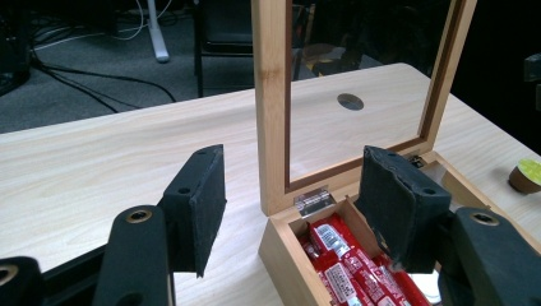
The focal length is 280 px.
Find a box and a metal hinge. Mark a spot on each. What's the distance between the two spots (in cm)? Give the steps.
Box: at (394, 98), depth: about 27.5 cm
Metal hinge: at (313, 200), depth: about 25.4 cm
Gap across the image: about 13.0 cm
Depth gap = 27.5 - 25.4 = 2.1 cm
Distance = sqrt(gap across the image^2 + depth gap^2) = sqrt(13.0^2 + 2.1^2) = 13.2 cm
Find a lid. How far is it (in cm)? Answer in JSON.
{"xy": [373, 51], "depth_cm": 23.3}
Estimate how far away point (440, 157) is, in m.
0.325
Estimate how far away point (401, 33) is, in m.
0.240
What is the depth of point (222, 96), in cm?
45.7
